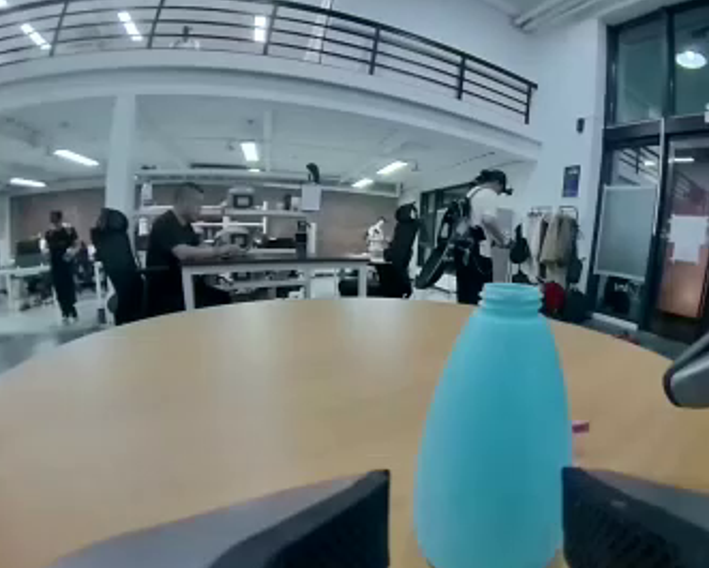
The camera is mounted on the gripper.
(1) Do you think the spot at 491,309 or the spot at 583,560 is closer to the camera?
Solution: spot at 583,560
(2) Do you think the spot at 405,230 or the spot at 557,401 is closer to the camera?
Solution: spot at 557,401
(3) Do you think the spot at 435,365 or the spot at 440,549 is closer to the camera?
Solution: spot at 440,549
